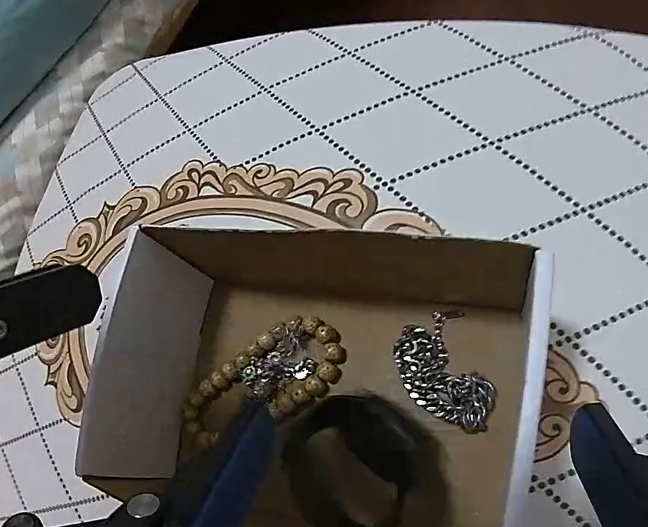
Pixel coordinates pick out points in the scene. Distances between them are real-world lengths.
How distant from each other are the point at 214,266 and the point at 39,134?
1.092ft

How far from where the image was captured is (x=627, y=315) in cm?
18.5

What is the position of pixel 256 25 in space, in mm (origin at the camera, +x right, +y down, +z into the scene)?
(-192, -589, 1078)

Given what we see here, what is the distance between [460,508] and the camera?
0.593 feet

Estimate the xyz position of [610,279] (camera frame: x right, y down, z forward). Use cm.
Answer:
(13.4, 0.7, 19.4)

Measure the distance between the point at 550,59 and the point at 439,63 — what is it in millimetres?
71

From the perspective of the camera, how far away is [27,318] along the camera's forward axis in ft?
0.371

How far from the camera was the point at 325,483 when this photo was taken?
0.205 m

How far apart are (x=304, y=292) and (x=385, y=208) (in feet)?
0.201

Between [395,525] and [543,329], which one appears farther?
[395,525]

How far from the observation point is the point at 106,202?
338 mm

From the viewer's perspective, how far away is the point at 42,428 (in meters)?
0.286

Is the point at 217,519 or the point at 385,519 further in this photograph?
the point at 385,519

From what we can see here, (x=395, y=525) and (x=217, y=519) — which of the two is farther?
(x=395, y=525)

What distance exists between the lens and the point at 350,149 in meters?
0.272

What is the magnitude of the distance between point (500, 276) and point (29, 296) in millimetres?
162

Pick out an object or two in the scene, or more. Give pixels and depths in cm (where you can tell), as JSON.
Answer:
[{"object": "cardboard box", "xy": [525, 415], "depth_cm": 12.5}, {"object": "silver chain", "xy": [446, 381]}, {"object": "bench", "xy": [617, 192], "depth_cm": 20.7}, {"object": "wooden bead bracelet", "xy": [264, 369]}, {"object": "black band", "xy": [360, 473]}]

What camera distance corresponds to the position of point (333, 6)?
1014mm
